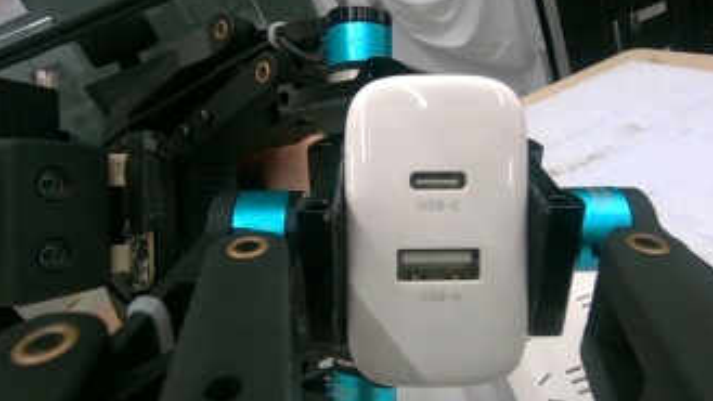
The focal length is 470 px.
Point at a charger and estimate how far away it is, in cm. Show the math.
Location: (436, 137)
Edge pixels: (435, 76), (435, 384)
Size in the image = 384 - 76 = 308 px
Real size: about 5.6 cm
Depth = focal length * real size / size in the image = 470 * 5.6 / 308 = 8.5 cm
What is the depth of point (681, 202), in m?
0.34
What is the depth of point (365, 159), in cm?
8.5
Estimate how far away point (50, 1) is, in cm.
224.3
